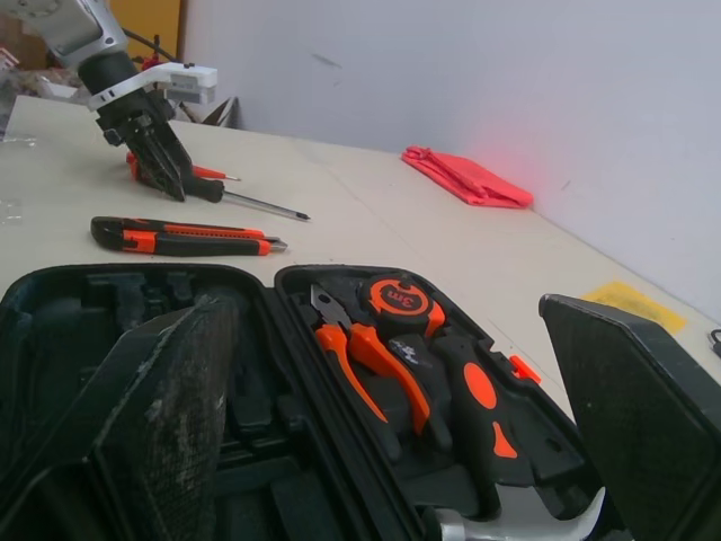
the spot at pixel (x=240, y=488) further than 10 cm from cam

yes

What's the depth of the spot at pixel (x=398, y=238) in this frame?

around 51.4 cm

Need to know the nearer one: the spot at pixel (x=213, y=365) or the spot at pixel (x=581, y=192).

the spot at pixel (x=213, y=365)

Could you estimate how far the spot at pixel (x=292, y=337) is from the camera?

around 25.8 cm

The spot at pixel (x=470, y=186) is less than 180 cm from camera, true?

yes

what is distance of the spot at pixel (x=233, y=397) to the camera

around 21.6 cm

